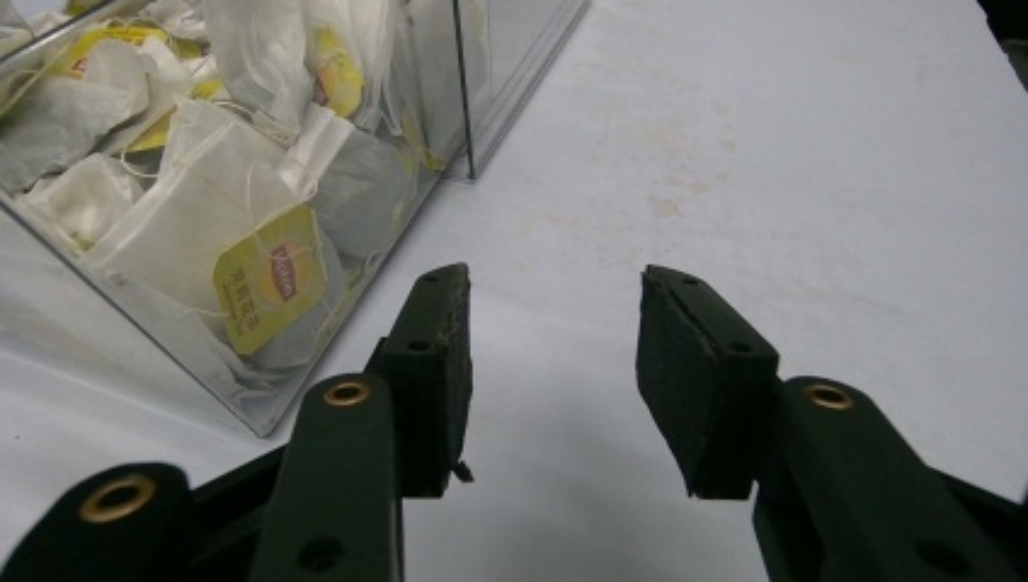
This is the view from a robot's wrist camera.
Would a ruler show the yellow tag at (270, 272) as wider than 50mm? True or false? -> false
